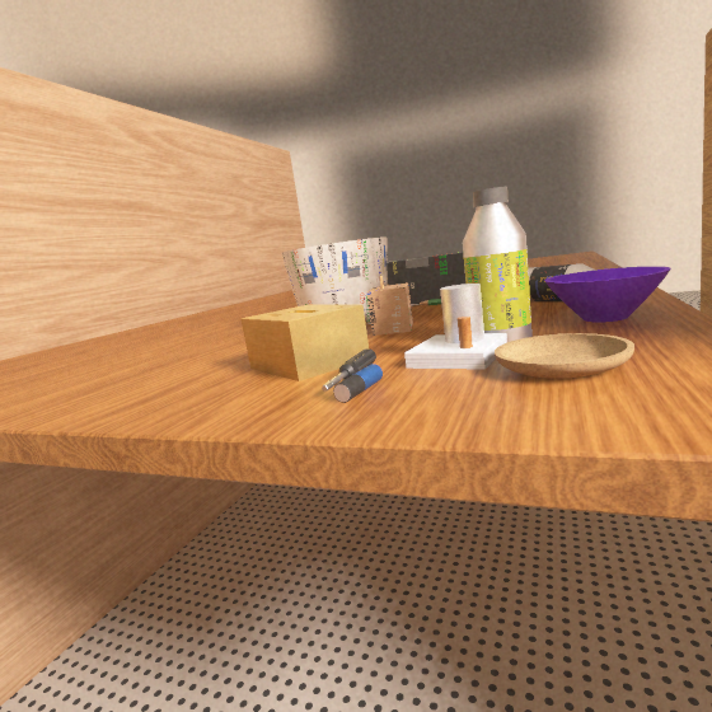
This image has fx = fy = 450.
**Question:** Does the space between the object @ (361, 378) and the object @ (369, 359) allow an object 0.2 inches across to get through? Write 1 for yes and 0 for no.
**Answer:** 1

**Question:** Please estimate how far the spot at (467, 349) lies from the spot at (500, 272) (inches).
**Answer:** Approximately 3.4 inches.

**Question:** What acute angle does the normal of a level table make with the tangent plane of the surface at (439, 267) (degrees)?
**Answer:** Approximately 0 degrees.

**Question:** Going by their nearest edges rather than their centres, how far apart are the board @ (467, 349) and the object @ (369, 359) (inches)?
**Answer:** Approximately 1.3 inches.

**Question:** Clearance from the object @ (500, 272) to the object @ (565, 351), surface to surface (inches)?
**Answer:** Approximately 1.7 inches.

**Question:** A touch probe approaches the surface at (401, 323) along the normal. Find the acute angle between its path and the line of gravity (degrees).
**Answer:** Approximately 90 degrees.

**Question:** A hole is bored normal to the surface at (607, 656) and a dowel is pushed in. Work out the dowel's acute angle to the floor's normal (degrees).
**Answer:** Approximately 0 degrees.

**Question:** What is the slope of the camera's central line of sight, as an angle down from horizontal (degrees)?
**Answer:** Approximately 12 degrees.

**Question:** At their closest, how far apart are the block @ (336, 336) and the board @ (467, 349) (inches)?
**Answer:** Approximately 2.1 inches.

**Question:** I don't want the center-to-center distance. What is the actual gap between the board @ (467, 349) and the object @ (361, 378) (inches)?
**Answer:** Approximately 1.4 inches.

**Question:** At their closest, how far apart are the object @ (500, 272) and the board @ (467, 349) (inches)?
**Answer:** Approximately 0.3 inches.

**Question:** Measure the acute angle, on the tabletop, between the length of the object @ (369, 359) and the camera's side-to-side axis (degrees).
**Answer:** Approximately 68 degrees.

